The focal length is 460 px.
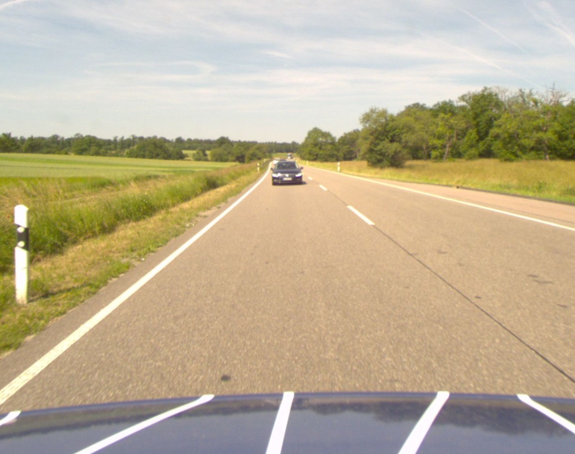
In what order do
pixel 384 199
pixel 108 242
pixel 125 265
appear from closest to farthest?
pixel 125 265
pixel 108 242
pixel 384 199

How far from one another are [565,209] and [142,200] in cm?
1299

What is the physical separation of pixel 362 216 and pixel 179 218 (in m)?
5.28

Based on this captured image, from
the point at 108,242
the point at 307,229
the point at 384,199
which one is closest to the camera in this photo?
the point at 108,242

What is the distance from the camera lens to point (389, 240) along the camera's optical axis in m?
9.03

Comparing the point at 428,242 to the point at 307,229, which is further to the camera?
the point at 307,229

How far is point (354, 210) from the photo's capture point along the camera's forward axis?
14021 mm

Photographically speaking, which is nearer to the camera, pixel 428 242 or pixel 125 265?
pixel 125 265

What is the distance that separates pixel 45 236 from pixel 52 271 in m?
1.00

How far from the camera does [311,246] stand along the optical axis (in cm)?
883

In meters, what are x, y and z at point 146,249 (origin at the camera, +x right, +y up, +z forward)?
(-2.73, -0.40, 9.04)

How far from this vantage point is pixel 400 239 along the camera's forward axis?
9.06m

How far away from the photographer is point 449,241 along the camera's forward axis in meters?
8.79

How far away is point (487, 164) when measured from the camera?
55108mm

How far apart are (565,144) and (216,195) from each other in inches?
2990

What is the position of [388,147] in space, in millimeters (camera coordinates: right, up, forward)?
(12648, 10052, 56369)

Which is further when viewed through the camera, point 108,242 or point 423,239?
point 108,242

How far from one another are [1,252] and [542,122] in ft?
265

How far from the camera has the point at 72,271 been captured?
739cm

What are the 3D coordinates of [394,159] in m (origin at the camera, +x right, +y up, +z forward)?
(13.91, 8.86, 58.50)

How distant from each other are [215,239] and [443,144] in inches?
2599

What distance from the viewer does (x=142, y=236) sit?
10.6 m

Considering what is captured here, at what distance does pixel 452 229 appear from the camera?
33.4 ft
